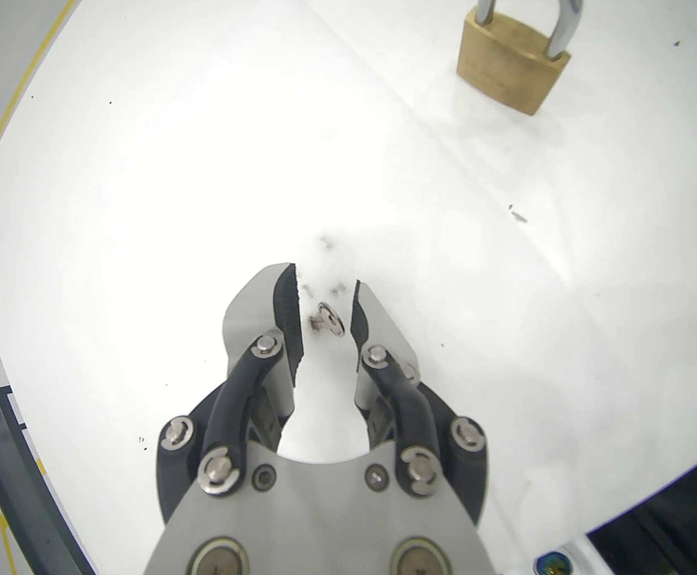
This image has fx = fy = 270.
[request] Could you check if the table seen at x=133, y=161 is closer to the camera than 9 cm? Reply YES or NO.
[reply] NO
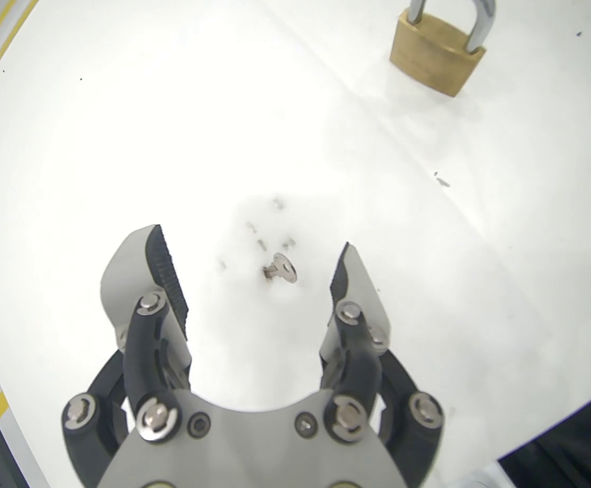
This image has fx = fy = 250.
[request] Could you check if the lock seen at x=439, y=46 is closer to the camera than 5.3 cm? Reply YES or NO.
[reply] NO
